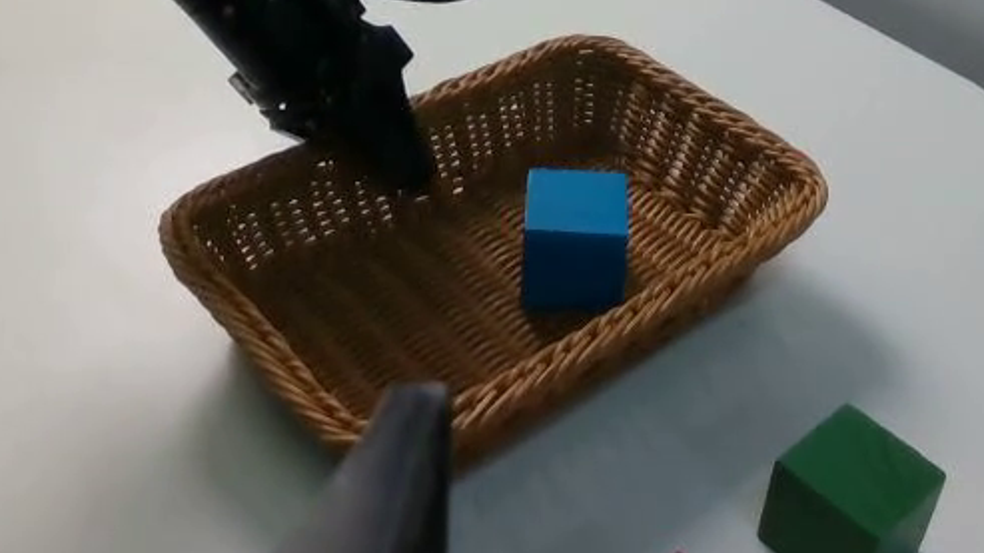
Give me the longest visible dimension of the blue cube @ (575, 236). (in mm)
Roughly 72 millimeters at its longest.
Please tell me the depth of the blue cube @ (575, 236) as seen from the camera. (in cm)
Roughly 58.3 centimeters.
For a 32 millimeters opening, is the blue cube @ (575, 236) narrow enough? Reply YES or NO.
NO
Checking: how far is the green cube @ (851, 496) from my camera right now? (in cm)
Close to 47.9 centimeters.
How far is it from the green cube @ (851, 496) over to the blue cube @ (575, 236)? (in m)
approx 0.172 meters
